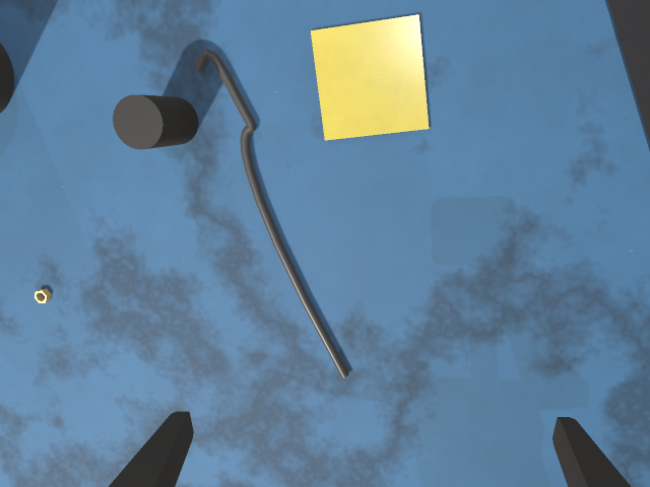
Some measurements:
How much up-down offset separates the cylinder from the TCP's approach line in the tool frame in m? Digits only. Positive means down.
-0.011

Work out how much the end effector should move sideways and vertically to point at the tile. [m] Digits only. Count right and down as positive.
(-0.003, -0.030)

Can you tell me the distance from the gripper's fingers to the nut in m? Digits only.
0.382

